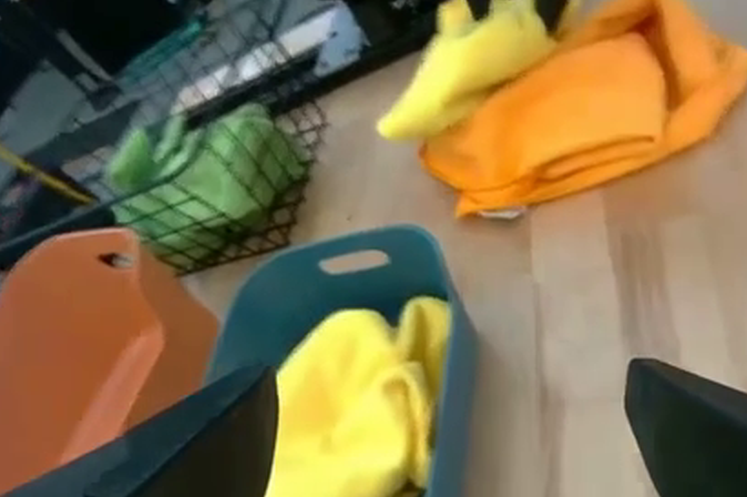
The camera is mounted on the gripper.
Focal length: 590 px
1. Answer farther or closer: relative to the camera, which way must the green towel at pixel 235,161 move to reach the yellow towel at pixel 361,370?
closer
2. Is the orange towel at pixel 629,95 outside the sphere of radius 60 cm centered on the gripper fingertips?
no
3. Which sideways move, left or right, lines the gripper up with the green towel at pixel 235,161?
left
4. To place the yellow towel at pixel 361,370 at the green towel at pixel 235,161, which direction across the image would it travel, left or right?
left
